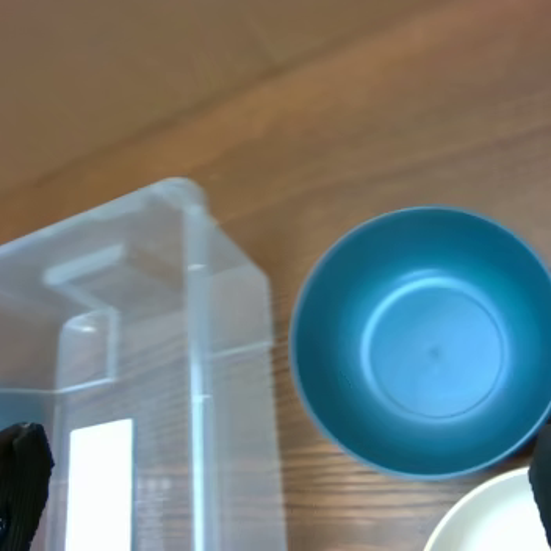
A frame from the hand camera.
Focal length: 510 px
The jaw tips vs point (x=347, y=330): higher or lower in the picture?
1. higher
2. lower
2
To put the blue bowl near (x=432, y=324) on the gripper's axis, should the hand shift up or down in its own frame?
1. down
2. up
1
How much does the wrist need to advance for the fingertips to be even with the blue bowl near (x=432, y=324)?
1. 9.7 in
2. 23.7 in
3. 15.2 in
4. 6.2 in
1
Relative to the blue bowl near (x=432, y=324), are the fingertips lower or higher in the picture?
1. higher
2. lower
2
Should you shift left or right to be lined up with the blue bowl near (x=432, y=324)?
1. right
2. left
1
